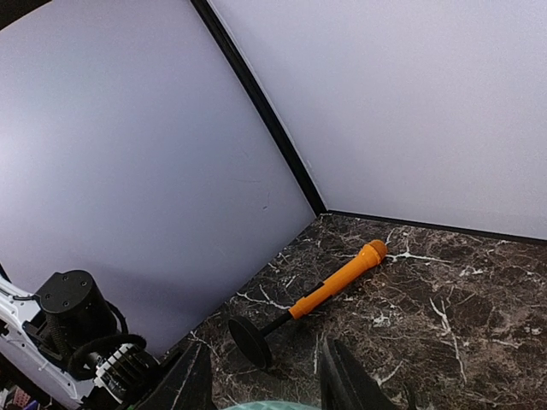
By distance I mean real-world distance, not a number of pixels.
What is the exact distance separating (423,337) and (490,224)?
27.3cm

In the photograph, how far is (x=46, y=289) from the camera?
0.690 ft

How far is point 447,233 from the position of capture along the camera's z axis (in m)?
0.519

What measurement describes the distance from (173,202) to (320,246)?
38.7cm

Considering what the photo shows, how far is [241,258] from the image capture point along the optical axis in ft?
2.675

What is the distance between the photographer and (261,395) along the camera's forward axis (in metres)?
0.433

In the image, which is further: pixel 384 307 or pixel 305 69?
pixel 305 69

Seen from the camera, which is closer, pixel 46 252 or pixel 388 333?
pixel 388 333

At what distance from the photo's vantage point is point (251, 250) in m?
0.830

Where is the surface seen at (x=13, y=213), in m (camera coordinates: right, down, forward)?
(-0.586, 0.018, 0.505)

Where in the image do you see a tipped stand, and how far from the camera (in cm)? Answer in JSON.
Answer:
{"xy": [338, 282], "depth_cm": 53.6}

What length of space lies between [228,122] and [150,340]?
2.060ft

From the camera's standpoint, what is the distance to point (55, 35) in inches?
20.03

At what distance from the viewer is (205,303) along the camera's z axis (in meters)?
0.767

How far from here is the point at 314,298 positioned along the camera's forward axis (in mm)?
526

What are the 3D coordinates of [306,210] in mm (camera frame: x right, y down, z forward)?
(129, 14, 920)

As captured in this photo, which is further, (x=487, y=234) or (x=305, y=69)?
(x=305, y=69)

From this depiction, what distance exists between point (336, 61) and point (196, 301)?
679 millimetres
